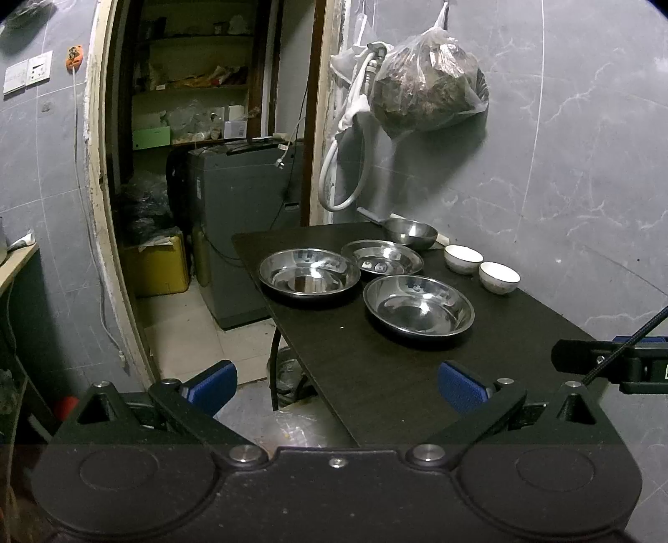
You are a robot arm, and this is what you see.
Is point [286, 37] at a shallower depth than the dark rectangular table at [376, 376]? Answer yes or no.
no

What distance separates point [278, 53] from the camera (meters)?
1.606 meters

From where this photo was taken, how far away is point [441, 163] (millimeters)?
708 millimeters

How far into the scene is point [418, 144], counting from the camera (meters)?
0.760 meters

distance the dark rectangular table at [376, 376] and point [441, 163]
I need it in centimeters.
58.9 centimeters

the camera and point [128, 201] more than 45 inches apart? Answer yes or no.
yes

